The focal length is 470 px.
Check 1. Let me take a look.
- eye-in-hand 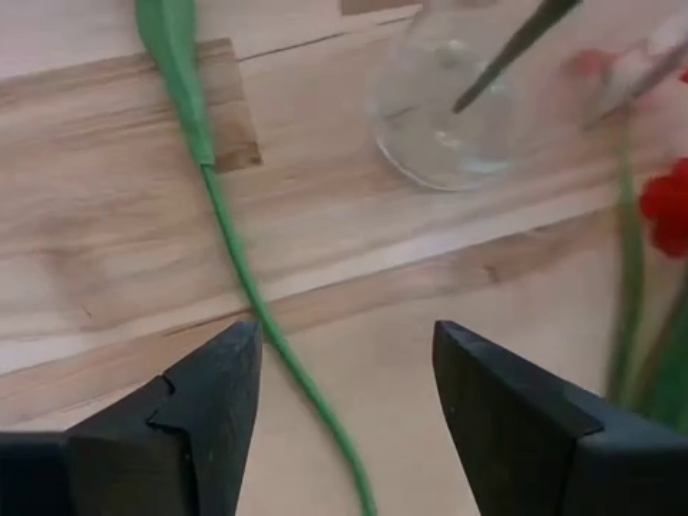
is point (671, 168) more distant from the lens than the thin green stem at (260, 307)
Yep
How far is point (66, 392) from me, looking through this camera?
0.135 meters
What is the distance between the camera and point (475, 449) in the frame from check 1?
0.088 meters
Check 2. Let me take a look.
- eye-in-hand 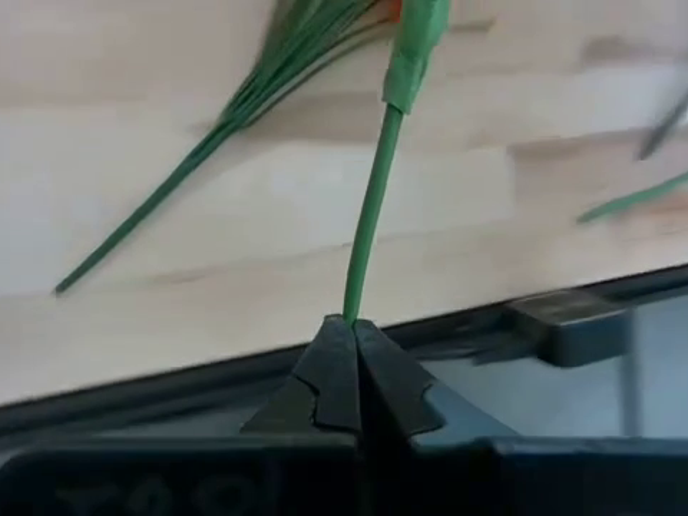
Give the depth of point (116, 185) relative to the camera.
0.223 meters
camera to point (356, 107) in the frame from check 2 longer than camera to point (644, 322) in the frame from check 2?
Nope
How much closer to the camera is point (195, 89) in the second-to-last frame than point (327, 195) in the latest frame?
0.111 meters
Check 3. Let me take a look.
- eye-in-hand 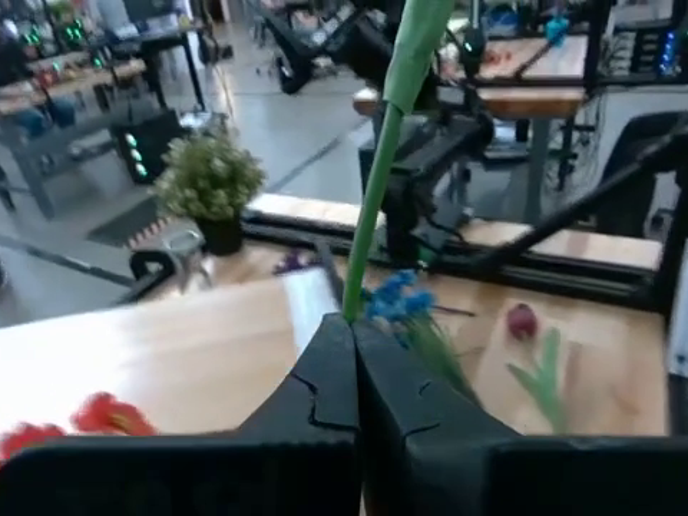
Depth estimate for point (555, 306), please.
0.651 meters
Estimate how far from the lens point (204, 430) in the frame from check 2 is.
0.247 meters
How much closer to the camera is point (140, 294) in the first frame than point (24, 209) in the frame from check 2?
0.069 meters
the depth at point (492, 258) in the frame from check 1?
0.170 meters
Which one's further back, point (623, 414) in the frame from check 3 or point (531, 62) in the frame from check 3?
Point (531, 62) in the frame from check 3
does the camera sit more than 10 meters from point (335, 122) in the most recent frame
Nope
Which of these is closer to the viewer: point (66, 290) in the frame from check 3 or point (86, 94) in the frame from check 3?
Point (66, 290) in the frame from check 3
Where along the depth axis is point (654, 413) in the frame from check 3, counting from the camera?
0.494 meters
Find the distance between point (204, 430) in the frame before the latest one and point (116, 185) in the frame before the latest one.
0.137 meters
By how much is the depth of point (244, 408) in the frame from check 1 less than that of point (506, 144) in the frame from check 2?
0.199 meters
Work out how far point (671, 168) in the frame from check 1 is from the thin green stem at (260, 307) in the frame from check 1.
0.167 meters
